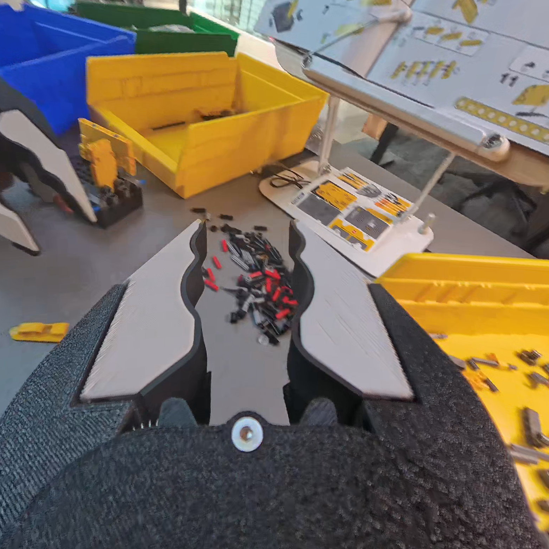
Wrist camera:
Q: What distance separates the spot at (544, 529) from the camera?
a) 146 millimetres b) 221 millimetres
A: b
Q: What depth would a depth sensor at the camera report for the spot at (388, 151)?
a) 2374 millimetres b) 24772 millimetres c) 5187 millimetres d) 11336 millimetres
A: a
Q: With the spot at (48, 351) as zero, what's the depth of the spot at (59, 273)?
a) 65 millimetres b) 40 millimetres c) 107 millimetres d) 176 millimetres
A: b
